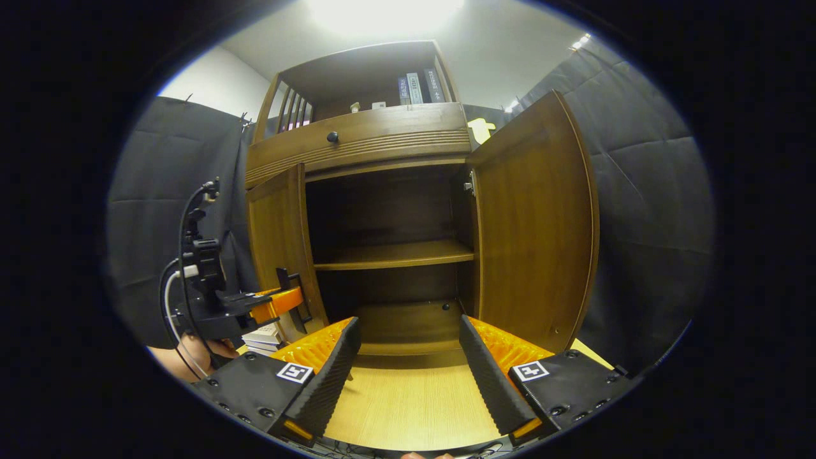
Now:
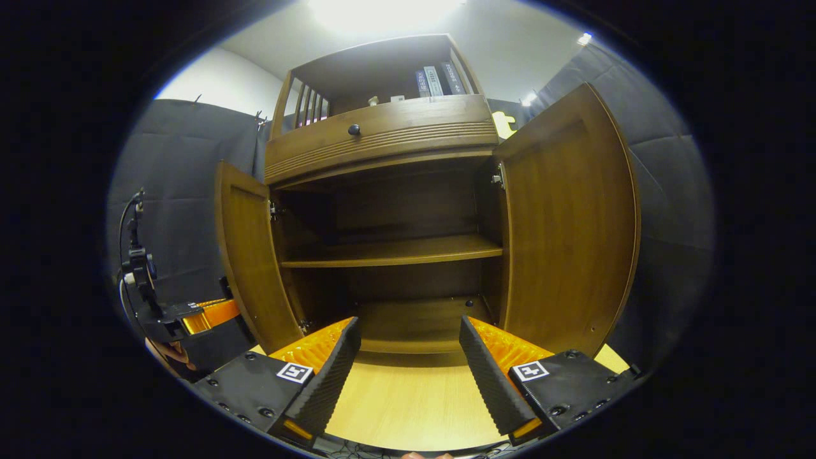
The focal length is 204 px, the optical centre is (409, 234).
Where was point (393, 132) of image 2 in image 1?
[371, 139]
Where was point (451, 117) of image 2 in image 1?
[427, 125]
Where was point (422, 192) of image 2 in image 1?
[400, 198]
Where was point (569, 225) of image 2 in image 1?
[532, 231]
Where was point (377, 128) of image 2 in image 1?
[355, 135]
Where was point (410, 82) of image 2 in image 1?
[393, 88]
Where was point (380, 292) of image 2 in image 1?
[360, 296]
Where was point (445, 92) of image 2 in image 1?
[424, 99]
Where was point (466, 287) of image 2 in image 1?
[443, 291]
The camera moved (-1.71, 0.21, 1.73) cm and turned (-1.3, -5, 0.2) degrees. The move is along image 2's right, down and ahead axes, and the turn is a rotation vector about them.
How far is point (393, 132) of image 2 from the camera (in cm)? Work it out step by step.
In image 1: (371, 139)
Lens distortion: too large to triangulate
Depth by eye ≈ 37.6 cm
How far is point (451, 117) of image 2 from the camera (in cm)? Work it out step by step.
In image 1: (427, 125)
Lens distortion: too large to triangulate
Depth by eye ≈ 35.5 cm
